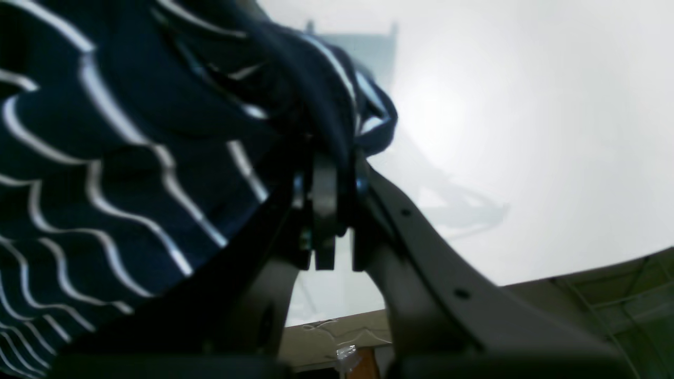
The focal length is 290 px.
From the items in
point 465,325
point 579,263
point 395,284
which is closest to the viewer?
point 465,325

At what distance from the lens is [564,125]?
0.143 meters

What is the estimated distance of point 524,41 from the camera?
0.120 metres

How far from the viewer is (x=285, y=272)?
8.4cm

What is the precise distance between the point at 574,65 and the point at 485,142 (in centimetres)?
4.8

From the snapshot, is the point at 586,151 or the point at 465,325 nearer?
the point at 465,325

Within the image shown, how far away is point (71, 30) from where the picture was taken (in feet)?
0.337

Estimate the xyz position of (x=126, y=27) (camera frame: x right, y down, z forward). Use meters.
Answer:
(-0.076, -0.059, 0.103)

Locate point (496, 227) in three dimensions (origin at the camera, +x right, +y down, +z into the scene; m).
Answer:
(0.098, 0.023, 0.178)

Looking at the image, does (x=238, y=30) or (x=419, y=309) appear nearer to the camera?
(x=419, y=309)

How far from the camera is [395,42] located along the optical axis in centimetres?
11.7

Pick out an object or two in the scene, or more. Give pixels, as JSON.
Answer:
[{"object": "t-shirt", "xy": [106, 158]}]

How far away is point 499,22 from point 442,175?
0.072 m

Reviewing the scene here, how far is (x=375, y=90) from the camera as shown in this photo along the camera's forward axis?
0.125 m

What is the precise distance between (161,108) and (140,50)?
0.83 inches

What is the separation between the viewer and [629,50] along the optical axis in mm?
124

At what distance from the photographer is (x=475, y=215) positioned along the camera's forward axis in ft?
0.562

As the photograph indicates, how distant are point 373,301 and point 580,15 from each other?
0.194 metres
